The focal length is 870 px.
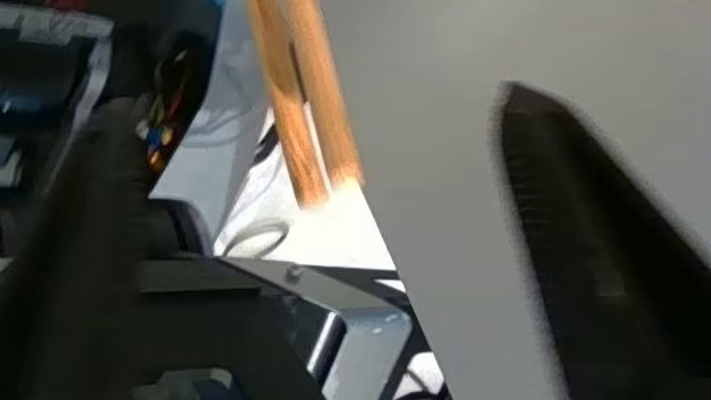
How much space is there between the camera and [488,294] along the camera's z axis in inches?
8.51

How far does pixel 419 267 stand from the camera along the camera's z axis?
0.226 m

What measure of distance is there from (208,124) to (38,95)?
158mm

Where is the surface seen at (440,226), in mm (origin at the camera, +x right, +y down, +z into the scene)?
(21, 6, 224)

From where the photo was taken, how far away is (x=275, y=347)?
1.606ft

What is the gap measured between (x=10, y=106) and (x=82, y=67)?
76 mm

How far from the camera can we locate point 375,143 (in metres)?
0.242

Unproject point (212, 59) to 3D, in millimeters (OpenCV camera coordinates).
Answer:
(-127, -124, 745)

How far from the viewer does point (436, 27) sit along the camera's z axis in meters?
0.242

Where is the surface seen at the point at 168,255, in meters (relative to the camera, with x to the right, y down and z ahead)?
(-0.121, 0.035, 0.545)

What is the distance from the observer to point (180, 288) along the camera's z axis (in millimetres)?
501

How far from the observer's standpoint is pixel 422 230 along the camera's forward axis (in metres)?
0.227

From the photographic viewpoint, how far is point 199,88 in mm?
779

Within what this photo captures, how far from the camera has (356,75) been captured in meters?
0.254
